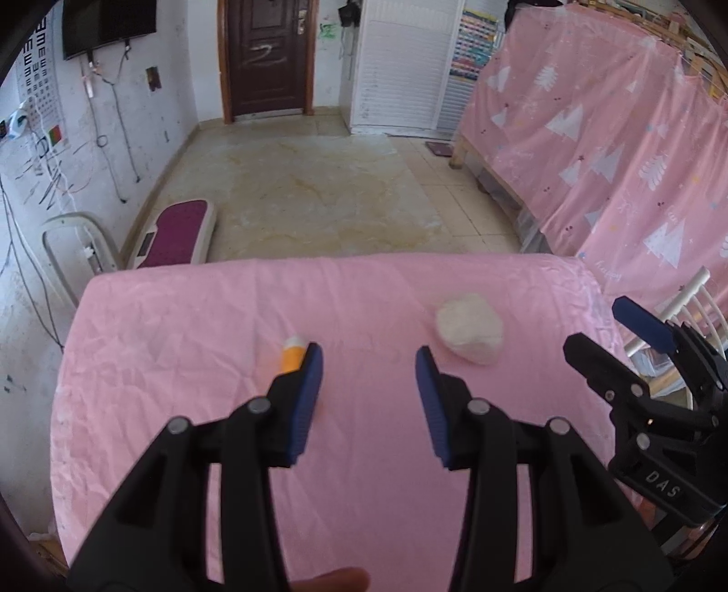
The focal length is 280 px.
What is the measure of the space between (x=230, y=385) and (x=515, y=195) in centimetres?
162.8

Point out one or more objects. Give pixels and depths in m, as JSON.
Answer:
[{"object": "pink counter", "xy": [182, 346], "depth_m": 0.171}]

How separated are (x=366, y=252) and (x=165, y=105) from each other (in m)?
1.89

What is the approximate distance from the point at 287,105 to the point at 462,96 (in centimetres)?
164.0

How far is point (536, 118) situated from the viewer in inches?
43.52

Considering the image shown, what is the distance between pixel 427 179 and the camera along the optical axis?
177.1 cm

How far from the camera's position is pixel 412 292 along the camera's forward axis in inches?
8.95

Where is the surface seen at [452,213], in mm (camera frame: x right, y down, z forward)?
(500, -435, 1570)

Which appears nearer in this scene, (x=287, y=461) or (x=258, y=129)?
(x=287, y=461)

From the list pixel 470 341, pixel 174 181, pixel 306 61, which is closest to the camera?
pixel 470 341

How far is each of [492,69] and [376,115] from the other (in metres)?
1.06

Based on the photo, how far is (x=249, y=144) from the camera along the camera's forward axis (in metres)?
1.89

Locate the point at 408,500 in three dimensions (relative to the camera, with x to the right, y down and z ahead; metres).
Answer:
(0.024, 0.128, 0.132)

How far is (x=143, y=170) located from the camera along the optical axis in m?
1.19

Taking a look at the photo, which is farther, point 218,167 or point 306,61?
point 306,61

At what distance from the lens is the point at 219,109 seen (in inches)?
79.84

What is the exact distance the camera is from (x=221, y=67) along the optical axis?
1671 millimetres

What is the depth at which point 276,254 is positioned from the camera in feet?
4.05
